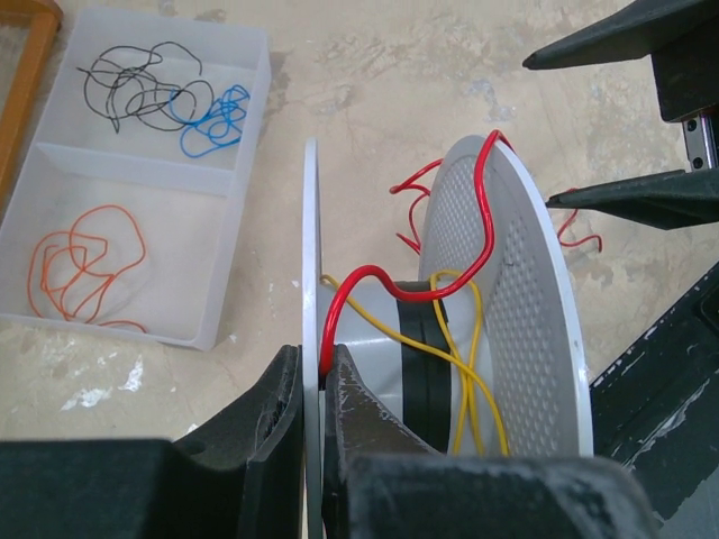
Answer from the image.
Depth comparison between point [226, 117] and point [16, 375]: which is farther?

Point [226, 117]

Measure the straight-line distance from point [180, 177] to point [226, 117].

86 millimeters

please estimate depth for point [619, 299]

451 millimeters

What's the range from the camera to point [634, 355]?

434 millimeters

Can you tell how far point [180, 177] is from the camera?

415 millimeters

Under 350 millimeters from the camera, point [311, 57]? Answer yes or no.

No

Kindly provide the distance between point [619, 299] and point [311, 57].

384 millimeters

